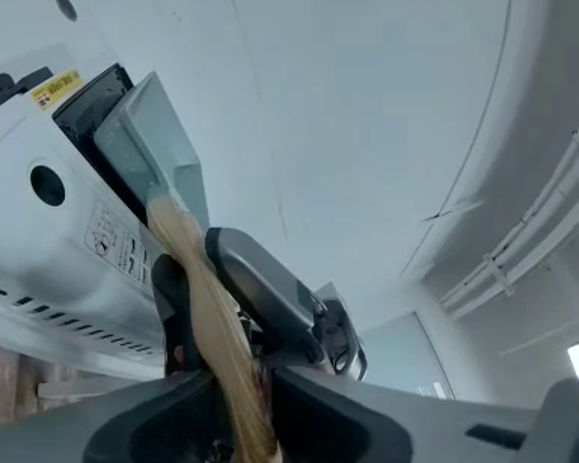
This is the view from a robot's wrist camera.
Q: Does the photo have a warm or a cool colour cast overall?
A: A cool, bluish cast
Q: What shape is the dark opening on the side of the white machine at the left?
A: It is round.
Q: what depth is the wooden handle seen at (x=204, y=311) at
No need to be exact.
A: It's about 93 millimetres away.
Q: Would you say the spot at (x=119, y=284) or the spot at (x=338, y=139) is farther from the camera?
A: Farther: the spot at (x=338, y=139)
Q: Which one is more distant from the lens: the spot at (x=213, y=156) or the spot at (x=220, y=196)?
A: The spot at (x=220, y=196) lies farther out.
Q: How far does the wooden handle seen at (x=204, y=311) sit from the spot at (x=338, y=139)? No need to be exact.
A: Roughly 819 millimetres in a straight line.
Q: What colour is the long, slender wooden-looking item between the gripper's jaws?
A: Light tan
